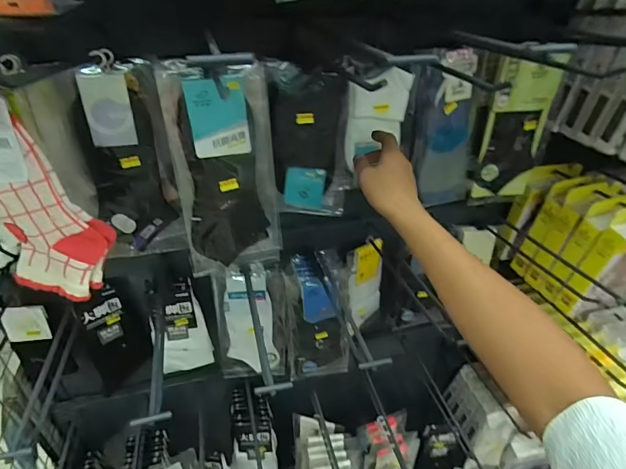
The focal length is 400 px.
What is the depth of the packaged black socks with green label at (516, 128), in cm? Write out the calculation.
Edges: (531, 61), (491, 196)
True size: about 22.8 cm
Size in the image = sqrt((531 - 491)^2 + (196 - 61)^2) = 141 px
Distance from the camera = focal length * true size / size in the image = 400 * 22.8 / 141 = 64.7 cm
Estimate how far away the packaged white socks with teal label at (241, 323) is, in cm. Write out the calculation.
Edges: (236, 267), (256, 373)
True size: about 20.5 cm
Size in the image = sqrt((256 - 236)^2 + (373 - 267)^2) = 108 px
Distance from the camera = focal length * true size / size in the image = 400 * 20.5 / 108 = 75.9 cm
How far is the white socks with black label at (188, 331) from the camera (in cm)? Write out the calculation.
Edges: (189, 278), (188, 370)
True size: about 16.6 cm
Size in the image = sqrt((189 - 188)^2 + (370 - 278)^2) = 92 px
Distance from the camera = focal length * true size / size in the image = 400 * 16.6 / 92 = 72.2 cm
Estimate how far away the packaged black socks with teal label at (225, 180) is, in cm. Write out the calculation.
Edges: (179, 59), (218, 270)
True size: about 27.1 cm
Size in the image = sqrt((218 - 179)^2 + (270 - 59)^2) = 215 px
Distance from the camera = focal length * true size / size in the image = 400 * 27.1 / 215 = 50.4 cm
